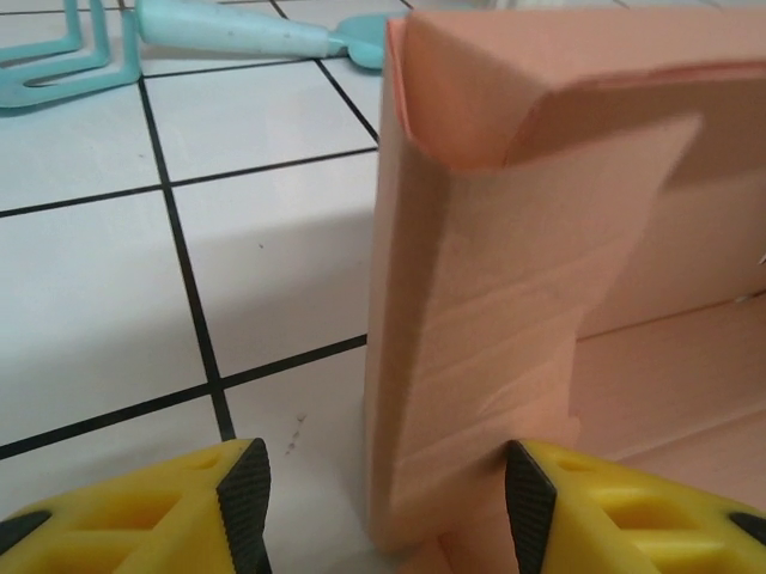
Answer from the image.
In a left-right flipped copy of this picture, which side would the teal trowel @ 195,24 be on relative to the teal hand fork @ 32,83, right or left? left
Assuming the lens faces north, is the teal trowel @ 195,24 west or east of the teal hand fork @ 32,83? east
